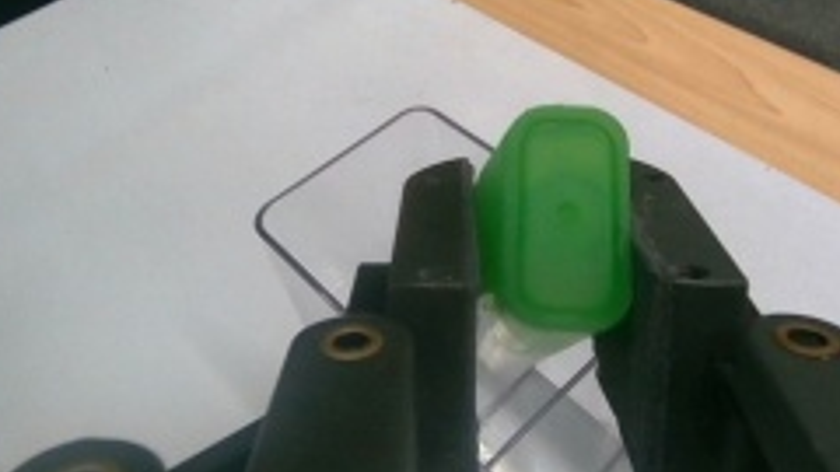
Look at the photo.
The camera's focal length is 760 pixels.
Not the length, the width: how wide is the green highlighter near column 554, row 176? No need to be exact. approximately 2 centimeters
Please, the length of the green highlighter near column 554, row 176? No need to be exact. approximately 3 centimeters
